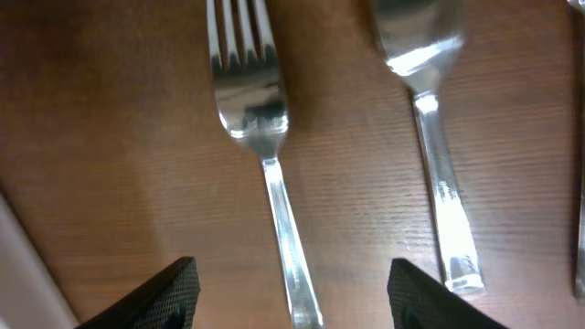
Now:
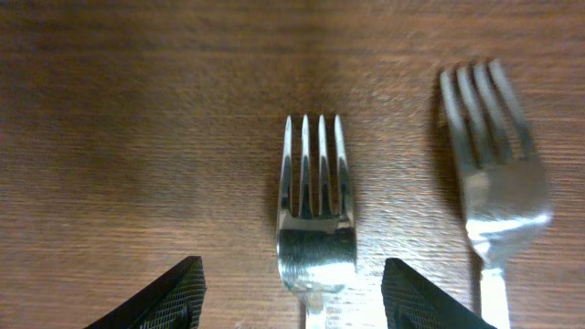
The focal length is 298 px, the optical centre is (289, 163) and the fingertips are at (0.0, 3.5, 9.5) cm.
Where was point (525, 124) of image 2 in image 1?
out of view
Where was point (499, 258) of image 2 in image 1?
[428, 90]
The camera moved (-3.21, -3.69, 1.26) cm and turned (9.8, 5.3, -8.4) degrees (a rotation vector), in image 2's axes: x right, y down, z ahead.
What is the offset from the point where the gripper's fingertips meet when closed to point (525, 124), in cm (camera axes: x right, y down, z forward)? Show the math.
Match in image 1: out of view, so can't triangulate
Depth: about 9.5 cm
Right of the camera = (x - centre x) * depth / focal length = (525 - 289) * 9.5 / 298 = 7.5 cm
Down from the camera = (y - centre y) * depth / focal length = (124 - 163) * 9.5 / 298 = -1.2 cm
From the fingertips = (right, down, depth) - fingertips = (7.5, -1.2, 9.5) - (0.0, 3.5, 9.5) = (7.5, -4.7, 0.0) cm
Between the fingers? no
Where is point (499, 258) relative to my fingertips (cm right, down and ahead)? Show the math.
Match in image 1: (428, 90)
Lens distortion: small
Corrected for the turn = (428, 90) rotated by (-9.8, -5.3, 8.4) degrees = (398, 162)
Parallax in x = 398 - 499 = -101 px
Pixels from centre = 398 - 289 = 109 px
Depth = (focal length * move right - pixels from centre * move ahead) / parallax = (298 * (-3.21) - 109 * 1.26) / (-101) = (-956.58 - 137.34) / (-101) = -1093.92 / (-101) = 10.8 cm
Right of the camera = (x - centre x) * depth / focal length = (499 - 289) * 10.8 / 298 = 7.6 cm
Down from the camera = (y - centre y) * depth / focal length = (258 - 163) * 10.8 / 298 = 3.4 cm
From the fingertips = (right, down, depth) - fingertips = (7.6, 3.4, 10.8) - (0.0, 3.5, 9.5) = (7.6, -0.1, 1.3) cm
Between the fingers? no
